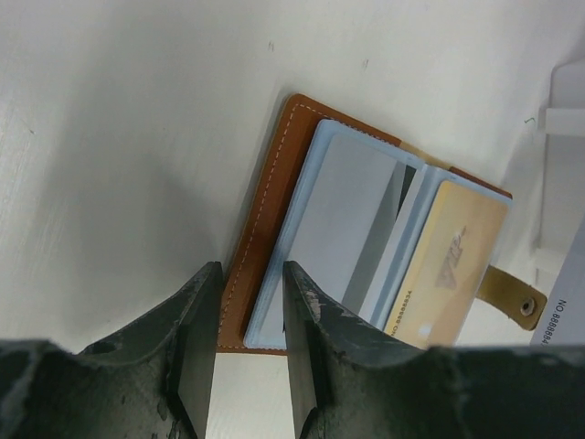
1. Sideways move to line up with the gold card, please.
10.5 cm right
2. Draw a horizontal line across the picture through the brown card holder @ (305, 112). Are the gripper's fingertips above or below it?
below
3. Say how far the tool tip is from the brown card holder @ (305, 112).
roughly 6.1 cm
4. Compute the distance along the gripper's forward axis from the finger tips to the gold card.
roughly 4.2 cm
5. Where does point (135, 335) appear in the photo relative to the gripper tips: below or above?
below
